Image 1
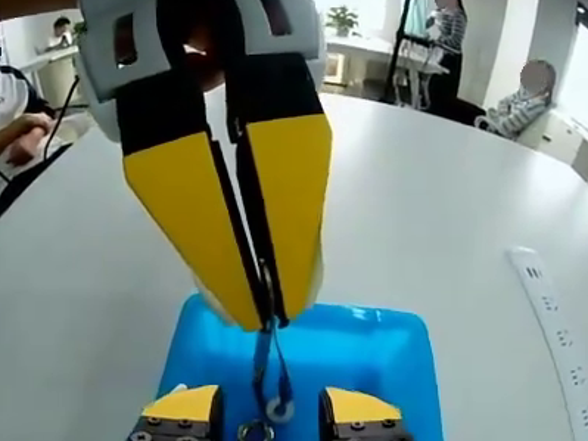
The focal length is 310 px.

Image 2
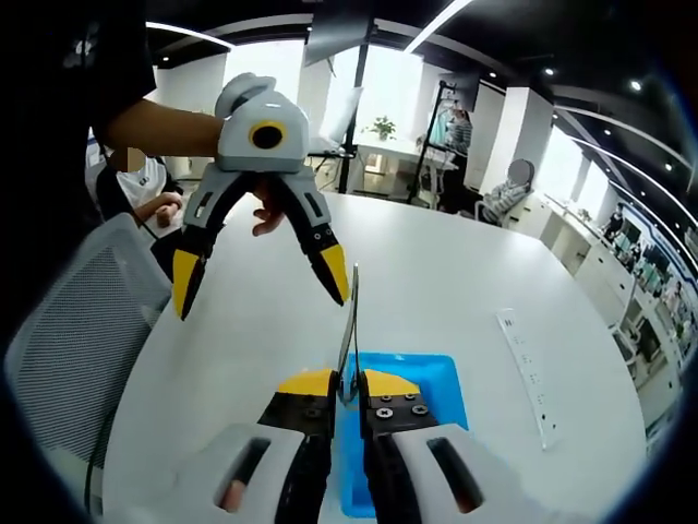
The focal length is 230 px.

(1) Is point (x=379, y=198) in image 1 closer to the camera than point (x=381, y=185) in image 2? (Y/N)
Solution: Y
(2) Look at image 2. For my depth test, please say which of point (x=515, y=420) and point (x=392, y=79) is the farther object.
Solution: point (x=392, y=79)
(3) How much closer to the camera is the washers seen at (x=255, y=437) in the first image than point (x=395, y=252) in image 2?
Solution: 353 millimeters
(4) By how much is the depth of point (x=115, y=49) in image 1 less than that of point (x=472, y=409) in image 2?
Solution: 155 millimeters
